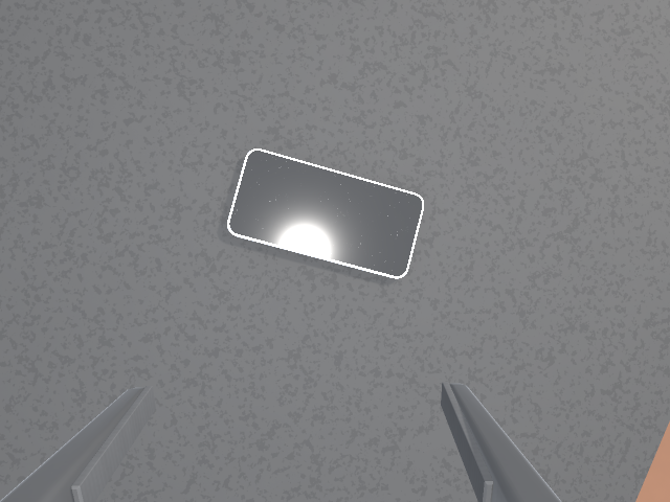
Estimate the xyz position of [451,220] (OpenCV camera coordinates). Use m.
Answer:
(0.105, -0.028, 0.374)

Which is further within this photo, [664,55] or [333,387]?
[664,55]

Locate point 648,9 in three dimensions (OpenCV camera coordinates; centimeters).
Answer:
(30.1, -23.1, 40.0)

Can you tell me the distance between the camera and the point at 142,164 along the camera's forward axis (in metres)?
0.35

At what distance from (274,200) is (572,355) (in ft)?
0.99

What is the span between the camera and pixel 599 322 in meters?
0.38

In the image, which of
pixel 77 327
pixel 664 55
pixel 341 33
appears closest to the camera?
pixel 77 327

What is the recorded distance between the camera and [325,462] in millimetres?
355

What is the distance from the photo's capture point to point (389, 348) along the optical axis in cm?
36.4

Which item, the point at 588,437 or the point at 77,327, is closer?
the point at 77,327

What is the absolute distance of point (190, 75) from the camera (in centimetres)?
35.6

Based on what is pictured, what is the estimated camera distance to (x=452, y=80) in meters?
0.38

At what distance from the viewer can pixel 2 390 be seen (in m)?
0.33

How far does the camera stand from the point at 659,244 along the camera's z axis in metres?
0.39

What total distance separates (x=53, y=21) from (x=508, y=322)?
0.47 m

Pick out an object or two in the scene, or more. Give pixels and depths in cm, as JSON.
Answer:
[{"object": "phone", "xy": [326, 213], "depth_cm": 35.5}]

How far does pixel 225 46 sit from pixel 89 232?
195 mm

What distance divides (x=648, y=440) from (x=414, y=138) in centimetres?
35.2
